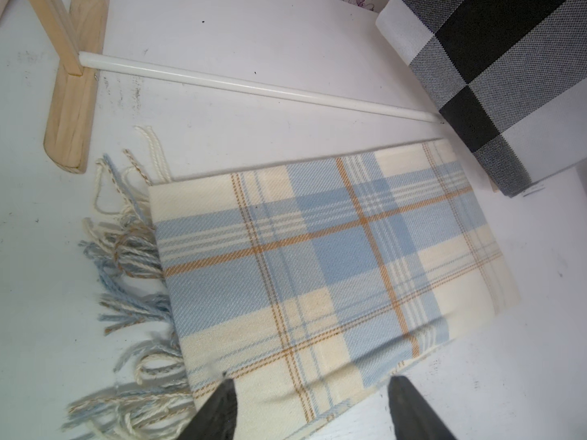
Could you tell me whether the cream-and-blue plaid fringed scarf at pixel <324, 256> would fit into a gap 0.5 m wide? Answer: Yes
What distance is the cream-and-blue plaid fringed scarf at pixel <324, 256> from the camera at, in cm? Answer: About 30.7 cm.
